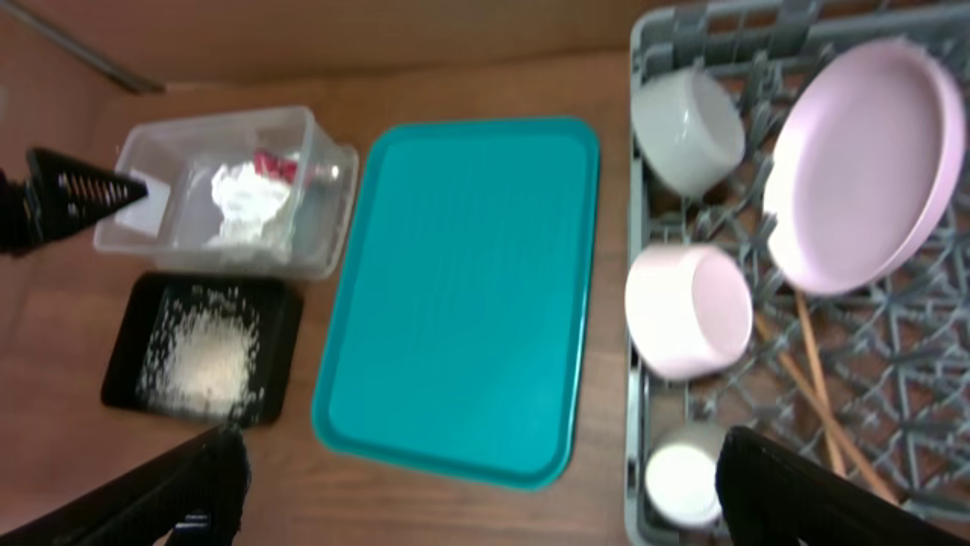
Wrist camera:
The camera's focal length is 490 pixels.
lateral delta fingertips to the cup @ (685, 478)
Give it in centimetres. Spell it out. fifteen centimetres right
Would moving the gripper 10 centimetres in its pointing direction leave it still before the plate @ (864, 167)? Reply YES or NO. YES
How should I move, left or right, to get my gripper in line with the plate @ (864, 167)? right
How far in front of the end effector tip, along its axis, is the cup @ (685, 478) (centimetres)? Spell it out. nineteen centimetres
